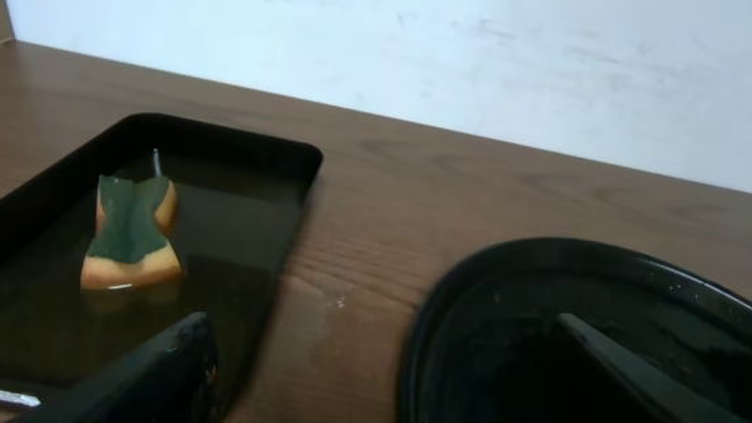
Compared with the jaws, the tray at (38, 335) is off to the left.
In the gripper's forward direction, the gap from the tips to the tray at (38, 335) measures 110 millimeters.
